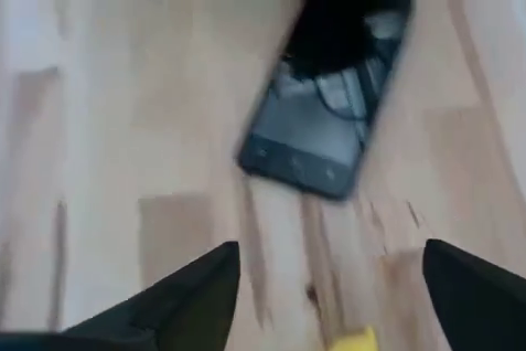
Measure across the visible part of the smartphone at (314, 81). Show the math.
Actual size ≈ 6.9 cm
Opposite edges: (273, 68), (379, 104)
Size in pixels = √((379 − 273)² + (104 − 68)²) = 112 px
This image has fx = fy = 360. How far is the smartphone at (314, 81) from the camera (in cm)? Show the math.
Depth = focal length × actual size ÷ size in pixels = 360 × 6.9 ÷ 112 = 22.2 cm
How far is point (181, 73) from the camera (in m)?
0.233
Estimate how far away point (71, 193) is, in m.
0.214
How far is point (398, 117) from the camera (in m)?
0.221
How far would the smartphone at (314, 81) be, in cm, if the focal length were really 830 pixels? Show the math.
Depth = focal length × actual size ÷ size in pixels = 830 × 6.9 ÷ 112 = 51.1 cm
